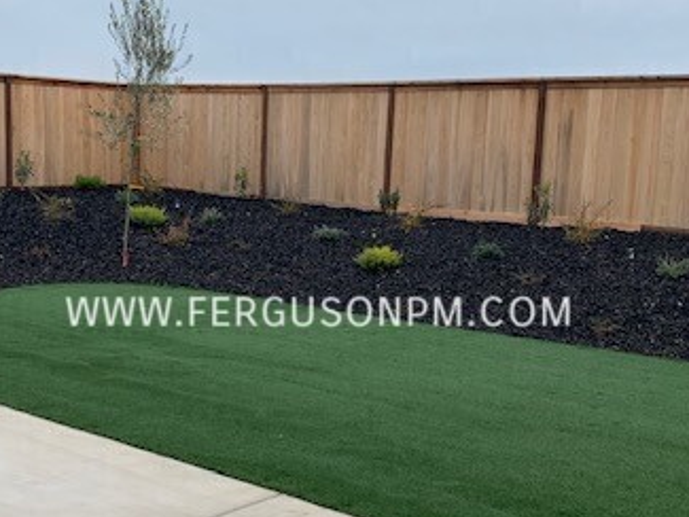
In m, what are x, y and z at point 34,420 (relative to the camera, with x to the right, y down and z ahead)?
(-1.76, 0.92, 5.34)

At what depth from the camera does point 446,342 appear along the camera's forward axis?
27.1ft

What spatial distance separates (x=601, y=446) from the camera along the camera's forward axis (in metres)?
5.16

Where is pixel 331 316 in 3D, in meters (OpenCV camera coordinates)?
(-0.13, 0.58, 9.37)

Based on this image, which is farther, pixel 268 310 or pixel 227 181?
pixel 227 181

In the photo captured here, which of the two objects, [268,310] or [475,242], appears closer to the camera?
[268,310]

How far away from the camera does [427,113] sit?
43.9 feet

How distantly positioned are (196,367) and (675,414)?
3240 millimetres

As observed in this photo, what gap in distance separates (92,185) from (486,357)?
33.0 feet

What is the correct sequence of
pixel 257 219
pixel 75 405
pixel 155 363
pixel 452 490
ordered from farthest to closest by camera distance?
pixel 257 219 > pixel 155 363 > pixel 75 405 > pixel 452 490

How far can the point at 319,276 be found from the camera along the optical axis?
36.2 ft

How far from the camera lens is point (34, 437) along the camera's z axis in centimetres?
500

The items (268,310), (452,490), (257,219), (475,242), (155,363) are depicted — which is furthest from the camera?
(257,219)

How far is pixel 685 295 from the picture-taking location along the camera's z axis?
30.0 ft

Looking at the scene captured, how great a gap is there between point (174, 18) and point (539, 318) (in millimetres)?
6656

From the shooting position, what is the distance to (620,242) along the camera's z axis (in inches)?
437

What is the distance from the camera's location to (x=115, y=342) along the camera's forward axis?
774 centimetres

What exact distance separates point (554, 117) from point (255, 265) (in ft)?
13.8

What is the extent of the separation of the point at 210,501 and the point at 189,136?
12.8 m

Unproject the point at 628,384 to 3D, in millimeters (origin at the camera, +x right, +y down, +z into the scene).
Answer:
(2007, 896, 6783)

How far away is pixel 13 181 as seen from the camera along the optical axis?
1530 cm

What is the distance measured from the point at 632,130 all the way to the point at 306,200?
5164mm
